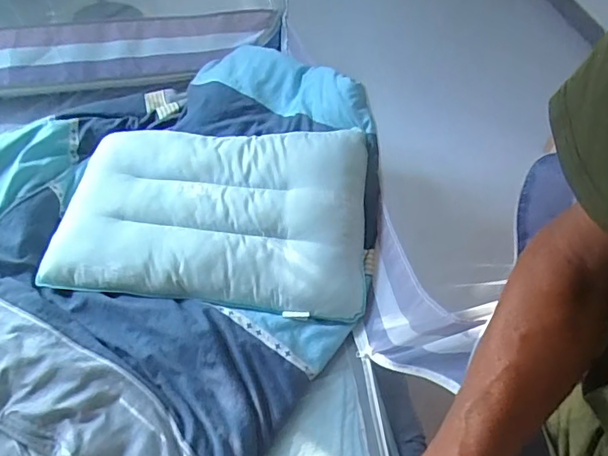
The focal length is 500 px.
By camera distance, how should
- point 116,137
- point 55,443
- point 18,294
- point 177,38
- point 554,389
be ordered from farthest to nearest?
point 177,38
point 116,137
point 18,294
point 55,443
point 554,389

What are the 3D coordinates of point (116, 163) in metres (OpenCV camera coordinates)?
(-0.359, -0.124, 0.955)

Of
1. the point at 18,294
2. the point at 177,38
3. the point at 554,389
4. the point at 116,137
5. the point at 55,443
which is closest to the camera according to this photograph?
the point at 554,389

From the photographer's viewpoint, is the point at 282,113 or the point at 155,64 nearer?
the point at 282,113

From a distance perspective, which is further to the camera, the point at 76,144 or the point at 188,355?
the point at 76,144

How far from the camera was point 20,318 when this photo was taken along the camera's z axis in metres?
0.819

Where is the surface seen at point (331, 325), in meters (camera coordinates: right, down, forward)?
(0.050, 0.175, 0.894)

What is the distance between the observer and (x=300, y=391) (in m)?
0.856

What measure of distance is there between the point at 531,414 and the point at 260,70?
90.9cm

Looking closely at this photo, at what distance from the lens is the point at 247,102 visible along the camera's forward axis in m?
1.053

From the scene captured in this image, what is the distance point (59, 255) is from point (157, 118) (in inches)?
14.96

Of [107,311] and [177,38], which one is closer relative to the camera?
[107,311]

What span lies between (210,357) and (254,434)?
14.2 cm

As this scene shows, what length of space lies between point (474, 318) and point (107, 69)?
107.6cm

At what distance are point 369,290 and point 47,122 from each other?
0.759m

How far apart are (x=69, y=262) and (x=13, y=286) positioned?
104 millimetres

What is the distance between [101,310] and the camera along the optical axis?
861 mm

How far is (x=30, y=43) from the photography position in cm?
119.1

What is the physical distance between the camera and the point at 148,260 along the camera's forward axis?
87.4cm

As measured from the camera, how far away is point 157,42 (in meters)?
1.208

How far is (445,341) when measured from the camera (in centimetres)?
68.6

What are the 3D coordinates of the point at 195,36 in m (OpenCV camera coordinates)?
(-0.260, -0.459, 1.196)

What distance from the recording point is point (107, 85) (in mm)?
1293
